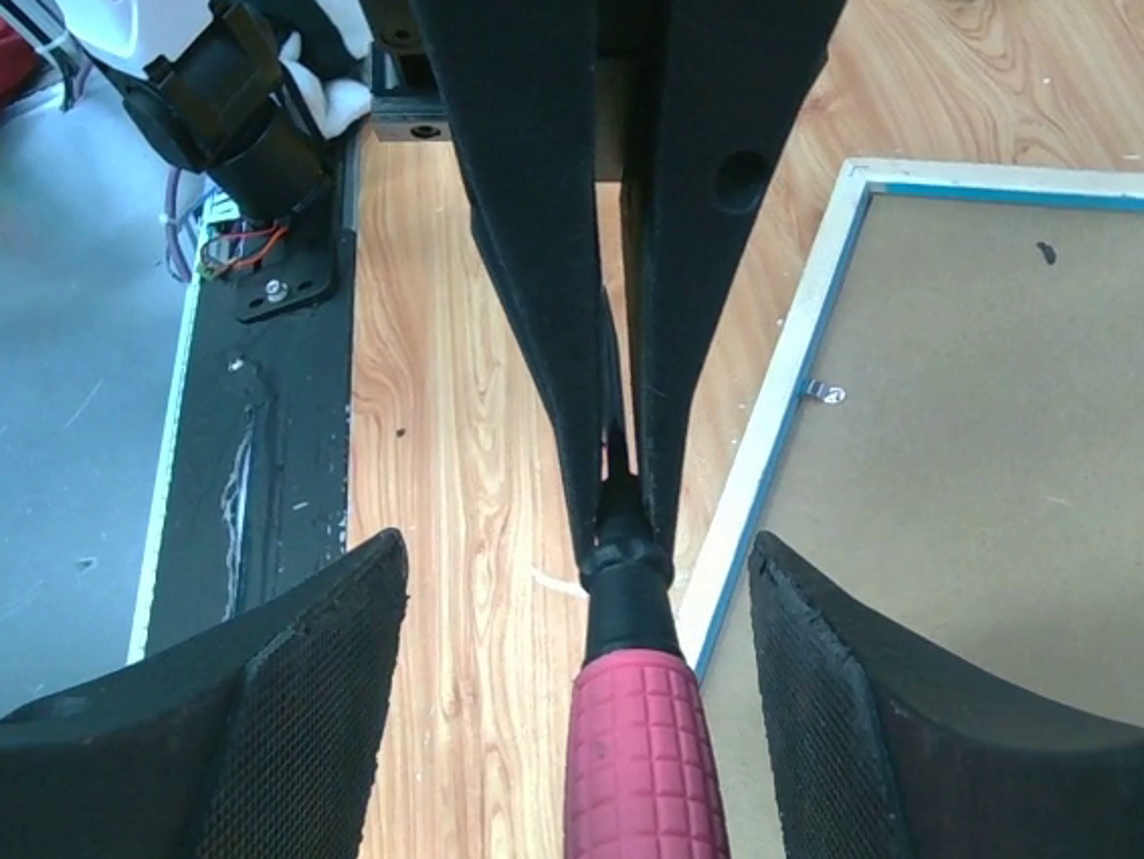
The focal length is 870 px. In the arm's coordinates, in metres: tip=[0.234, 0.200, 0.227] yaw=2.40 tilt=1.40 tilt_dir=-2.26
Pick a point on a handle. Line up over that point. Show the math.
Handle: pixel (647, 787)
Where the gripper would land: (754, 759)
Gap right in the image ≈ 0.018 m, ignoring height (the point only appears left of the landing spot because of the viewpoint)
Gap up in the image ≈ -0.042 m
Image right, in the arm's axes = (cos(yaw), sin(yaw)) = (cos(2.40), sin(2.40)) = (-0.737, 0.675)
Image up, in the arm's axes = (-sin(yaw), cos(yaw)) = (-0.675, -0.737)
Move = gap right × image right + gap up × image up = 0.018 × (-0.737, 0.675) + (-0.042) × (-0.675, -0.737) = (0.015, 0.043) m
Target = tip + move = (0.234, 0.200) + (0.015, 0.043) = (0.249, 0.243) m
Distance to move = √(0.015² + 0.043²) = 0.046 m
Lined up already (within 0.02 m)? 0.046 ≥ 0.02, so no
